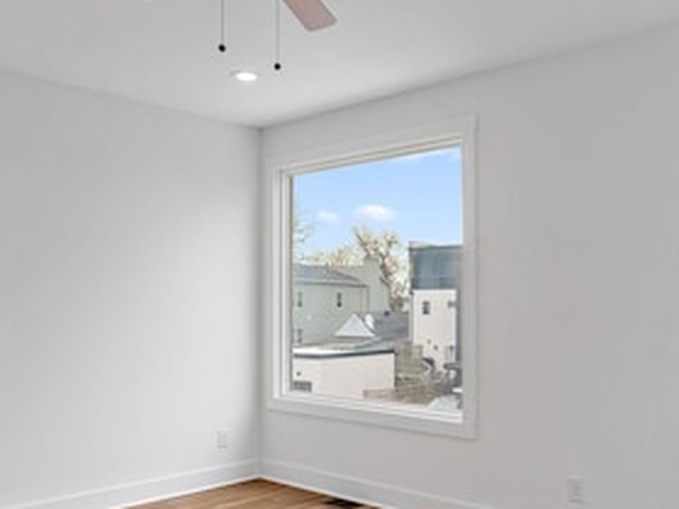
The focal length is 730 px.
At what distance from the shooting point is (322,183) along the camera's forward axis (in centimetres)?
551

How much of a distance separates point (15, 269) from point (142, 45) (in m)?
1.54

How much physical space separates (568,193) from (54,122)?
10.2 ft

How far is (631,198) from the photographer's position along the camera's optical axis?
3.63m

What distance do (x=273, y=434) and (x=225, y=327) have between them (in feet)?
2.94

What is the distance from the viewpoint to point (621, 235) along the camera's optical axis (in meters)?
3.65

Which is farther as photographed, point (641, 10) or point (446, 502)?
point (446, 502)

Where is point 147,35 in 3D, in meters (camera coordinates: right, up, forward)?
(-0.96, 1.09, 3.83)

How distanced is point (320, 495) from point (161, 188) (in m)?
2.38

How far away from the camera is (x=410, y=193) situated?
489 centimetres

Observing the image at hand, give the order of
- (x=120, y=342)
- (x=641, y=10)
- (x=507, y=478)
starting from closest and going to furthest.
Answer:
1. (x=641, y=10)
2. (x=507, y=478)
3. (x=120, y=342)

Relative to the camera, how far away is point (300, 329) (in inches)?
219

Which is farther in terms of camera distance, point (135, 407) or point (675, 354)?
point (135, 407)

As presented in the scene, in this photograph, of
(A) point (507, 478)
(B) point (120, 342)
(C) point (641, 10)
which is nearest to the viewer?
(C) point (641, 10)

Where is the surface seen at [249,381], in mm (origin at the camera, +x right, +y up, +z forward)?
(-679, -982, 5567)

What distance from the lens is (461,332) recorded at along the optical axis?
436 cm

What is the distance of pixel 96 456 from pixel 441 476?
7.24 ft

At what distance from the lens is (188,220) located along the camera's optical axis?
17.3 feet

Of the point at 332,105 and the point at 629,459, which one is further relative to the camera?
the point at 332,105

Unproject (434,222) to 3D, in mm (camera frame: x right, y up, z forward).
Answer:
(623, 194, 4694)

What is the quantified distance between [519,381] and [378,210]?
167cm

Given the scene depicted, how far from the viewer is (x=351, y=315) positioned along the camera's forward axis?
526 centimetres

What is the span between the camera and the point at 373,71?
14.2ft
